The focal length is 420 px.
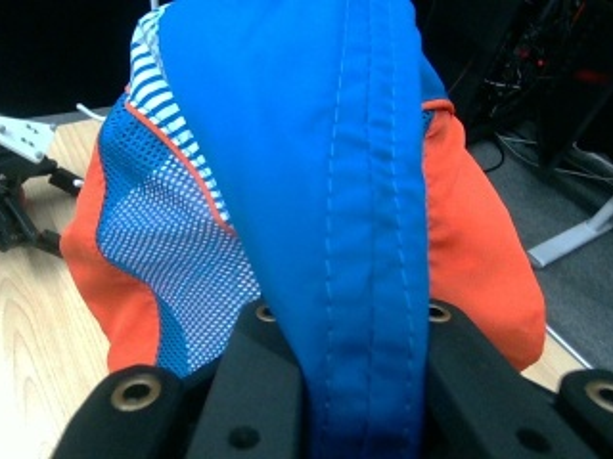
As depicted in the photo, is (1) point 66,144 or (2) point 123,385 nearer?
(2) point 123,385

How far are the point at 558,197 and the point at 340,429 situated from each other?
205.2 cm

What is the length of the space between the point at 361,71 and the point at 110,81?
5.087ft

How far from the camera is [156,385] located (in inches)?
2.38

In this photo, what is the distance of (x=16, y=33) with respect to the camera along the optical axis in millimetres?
1165

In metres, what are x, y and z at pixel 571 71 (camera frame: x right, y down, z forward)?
(1.080, -0.645, 1.738)

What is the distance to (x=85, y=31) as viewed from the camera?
4.103ft

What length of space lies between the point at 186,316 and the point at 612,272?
1.825m

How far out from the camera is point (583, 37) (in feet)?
5.579

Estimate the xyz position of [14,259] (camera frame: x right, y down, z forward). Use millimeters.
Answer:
(-305, 31, 418)

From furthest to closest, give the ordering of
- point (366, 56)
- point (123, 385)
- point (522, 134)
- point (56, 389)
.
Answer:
point (522, 134)
point (56, 389)
point (366, 56)
point (123, 385)

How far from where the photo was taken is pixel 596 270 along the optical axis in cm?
154.0

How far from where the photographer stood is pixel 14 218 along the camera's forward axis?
0.380 meters

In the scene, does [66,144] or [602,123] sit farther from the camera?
[602,123]

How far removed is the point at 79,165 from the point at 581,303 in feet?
5.032

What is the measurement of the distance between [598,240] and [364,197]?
1946mm

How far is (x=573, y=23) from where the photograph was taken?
1.790m

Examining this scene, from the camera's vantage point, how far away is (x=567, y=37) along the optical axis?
1805mm

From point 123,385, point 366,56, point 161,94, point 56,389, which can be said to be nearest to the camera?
point 123,385

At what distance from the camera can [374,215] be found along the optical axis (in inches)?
2.80

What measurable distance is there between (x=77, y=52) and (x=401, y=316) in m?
1.533

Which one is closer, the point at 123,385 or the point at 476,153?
the point at 123,385

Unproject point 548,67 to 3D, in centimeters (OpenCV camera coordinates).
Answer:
(105.2, -70.4, 184.8)
